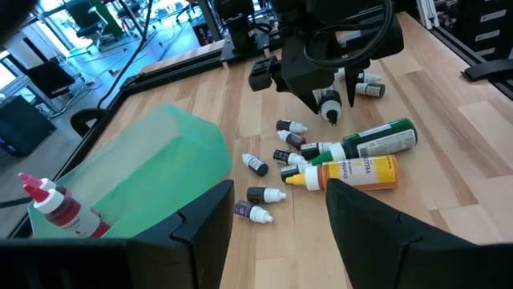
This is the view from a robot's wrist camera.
Input: how much left or right till im lined up with the larger green bottle located at <393, 137>
1) left 6 inches
2) right 6 inches
Output: 2) right 6 inches
Input: How far must the end effector travel sideways and vertically to aim directly at the pink bottle located at <72, 216>?
1) left 10 inches, down 5 inches
2) right 10 inches, up 5 inches
3) right 10 inches, down 5 inches
4) left 10 inches, up 5 inches
Output: 1) left 10 inches, down 5 inches
Input: What's the approach distance from the fingertips to the larger green bottle located at <393, 137>?
1) 3 inches
2) 4 inches
3) 7 inches
Output: 3) 7 inches
Input: How far ahead of your fingertips is the pink bottle located at <72, 216>, counting only the way the gripper faces?
1) 15 inches
2) 33 inches
3) 7 inches
4) 71 inches
Output: 3) 7 inches
